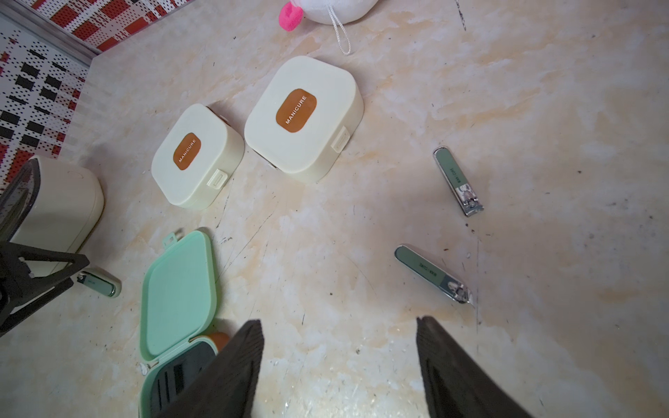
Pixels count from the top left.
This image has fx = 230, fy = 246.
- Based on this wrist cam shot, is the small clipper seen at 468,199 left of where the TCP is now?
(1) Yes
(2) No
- 2
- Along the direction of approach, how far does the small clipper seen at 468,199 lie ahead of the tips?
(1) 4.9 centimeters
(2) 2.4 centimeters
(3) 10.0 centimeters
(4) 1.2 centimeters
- 3
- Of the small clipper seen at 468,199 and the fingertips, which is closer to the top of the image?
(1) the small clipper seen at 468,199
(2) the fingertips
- 1
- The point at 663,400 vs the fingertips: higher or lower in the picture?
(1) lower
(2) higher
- 1
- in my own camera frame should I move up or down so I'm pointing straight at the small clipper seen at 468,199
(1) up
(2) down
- 1
